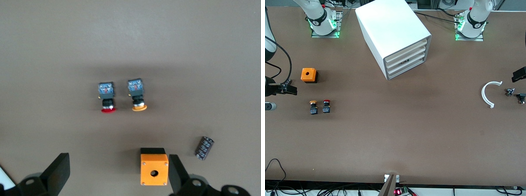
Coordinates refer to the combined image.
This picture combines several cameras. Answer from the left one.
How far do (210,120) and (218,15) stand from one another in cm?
27.1

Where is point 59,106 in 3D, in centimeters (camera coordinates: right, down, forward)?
(-19.7, 2.5, 46.9)

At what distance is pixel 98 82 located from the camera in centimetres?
44.8

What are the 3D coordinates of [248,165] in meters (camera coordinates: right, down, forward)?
(0.367, 0.210, 0.519)

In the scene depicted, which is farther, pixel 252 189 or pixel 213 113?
pixel 252 189

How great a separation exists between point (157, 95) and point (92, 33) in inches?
8.96

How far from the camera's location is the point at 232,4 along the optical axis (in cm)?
39.1

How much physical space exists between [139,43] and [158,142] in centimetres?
28.5

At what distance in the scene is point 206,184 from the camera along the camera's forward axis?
109 mm

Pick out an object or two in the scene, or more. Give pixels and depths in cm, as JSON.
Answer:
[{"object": "small black cylinder", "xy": [204, 148], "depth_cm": 47.5}]

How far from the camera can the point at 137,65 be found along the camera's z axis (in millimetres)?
434

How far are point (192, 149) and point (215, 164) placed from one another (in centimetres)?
9.6

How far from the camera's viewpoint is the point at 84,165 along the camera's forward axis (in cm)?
52.4

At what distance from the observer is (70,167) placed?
0.53m

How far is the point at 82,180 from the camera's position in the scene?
0.54 metres

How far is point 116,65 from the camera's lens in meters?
0.43

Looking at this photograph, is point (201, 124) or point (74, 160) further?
point (74, 160)

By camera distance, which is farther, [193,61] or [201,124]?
[201,124]
